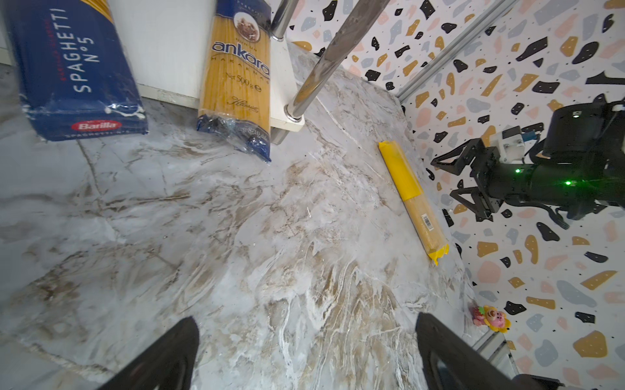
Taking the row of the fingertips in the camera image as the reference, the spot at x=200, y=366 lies below it.
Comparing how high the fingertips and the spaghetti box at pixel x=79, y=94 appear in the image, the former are lower.
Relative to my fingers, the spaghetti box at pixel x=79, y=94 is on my left.
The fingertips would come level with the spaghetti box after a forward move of 11.7 centimeters.
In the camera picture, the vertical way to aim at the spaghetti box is up.
